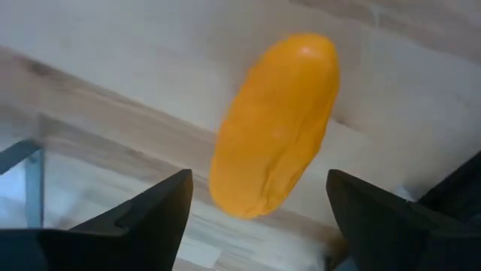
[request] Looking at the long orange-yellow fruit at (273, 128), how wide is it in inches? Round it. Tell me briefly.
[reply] Just about 2 in.
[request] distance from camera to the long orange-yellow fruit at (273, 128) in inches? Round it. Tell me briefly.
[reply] That's 4 in.
